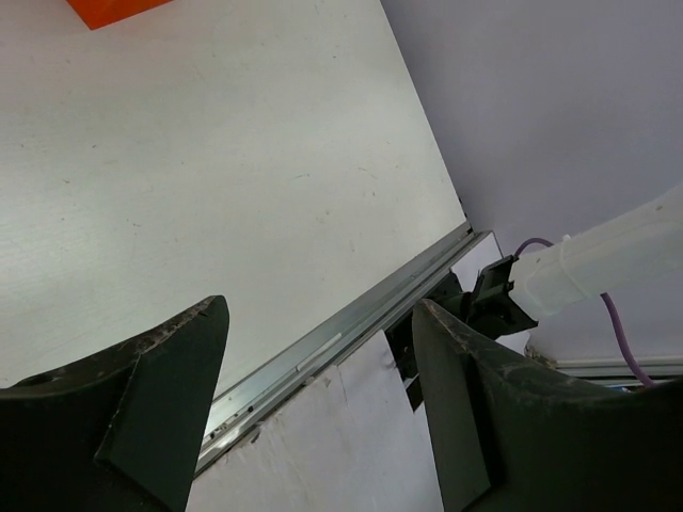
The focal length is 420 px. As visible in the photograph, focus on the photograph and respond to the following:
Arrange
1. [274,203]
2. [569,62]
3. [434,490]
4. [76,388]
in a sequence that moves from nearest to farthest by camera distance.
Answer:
[76,388] < [274,203] < [434,490] < [569,62]

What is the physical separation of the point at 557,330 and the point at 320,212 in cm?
55.9

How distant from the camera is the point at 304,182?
476mm

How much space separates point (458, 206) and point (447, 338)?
665 mm

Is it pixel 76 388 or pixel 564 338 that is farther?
pixel 564 338

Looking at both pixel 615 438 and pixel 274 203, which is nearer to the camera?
pixel 615 438

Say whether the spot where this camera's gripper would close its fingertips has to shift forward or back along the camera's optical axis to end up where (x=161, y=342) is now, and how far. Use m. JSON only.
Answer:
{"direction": "back", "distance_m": 0.051}

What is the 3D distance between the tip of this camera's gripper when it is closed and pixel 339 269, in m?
0.337

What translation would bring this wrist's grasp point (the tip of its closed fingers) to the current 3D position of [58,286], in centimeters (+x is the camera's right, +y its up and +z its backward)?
(-18.4, -0.1, -13.6)

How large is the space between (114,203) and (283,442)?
250 mm

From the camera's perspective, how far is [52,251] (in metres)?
0.288

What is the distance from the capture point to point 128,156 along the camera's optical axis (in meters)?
0.340

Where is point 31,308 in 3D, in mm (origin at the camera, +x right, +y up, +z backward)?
(-198, -32, -272)

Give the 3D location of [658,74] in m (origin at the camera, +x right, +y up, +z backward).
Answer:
(0.445, 0.254, -0.566)

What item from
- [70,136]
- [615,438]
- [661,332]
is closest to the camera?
[615,438]

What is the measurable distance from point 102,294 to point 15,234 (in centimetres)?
6.7

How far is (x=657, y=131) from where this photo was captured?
58.8cm

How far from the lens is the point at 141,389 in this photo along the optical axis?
3.37 inches

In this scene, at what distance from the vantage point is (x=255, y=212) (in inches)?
16.47

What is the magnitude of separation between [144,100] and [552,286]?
0.421 m

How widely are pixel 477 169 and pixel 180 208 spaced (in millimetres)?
569

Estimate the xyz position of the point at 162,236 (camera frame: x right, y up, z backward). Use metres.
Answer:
(-0.141, 0.020, -0.346)

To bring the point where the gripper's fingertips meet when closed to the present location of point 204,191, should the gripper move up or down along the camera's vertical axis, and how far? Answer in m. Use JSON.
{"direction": "up", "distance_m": 0.079}

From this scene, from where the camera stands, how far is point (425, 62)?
74.1 cm

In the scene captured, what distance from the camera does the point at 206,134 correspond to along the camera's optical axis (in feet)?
1.304

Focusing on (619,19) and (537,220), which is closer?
(619,19)

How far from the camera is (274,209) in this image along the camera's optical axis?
436 millimetres
